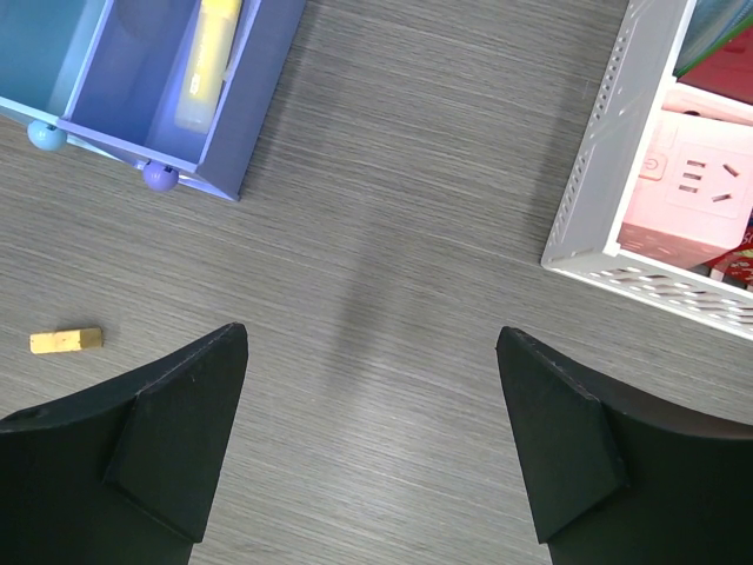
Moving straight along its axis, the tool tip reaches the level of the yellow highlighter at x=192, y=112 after 18.5 cm.
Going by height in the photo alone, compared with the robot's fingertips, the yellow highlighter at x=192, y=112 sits higher.
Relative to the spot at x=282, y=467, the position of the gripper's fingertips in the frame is higher.
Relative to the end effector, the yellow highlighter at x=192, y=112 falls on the left.
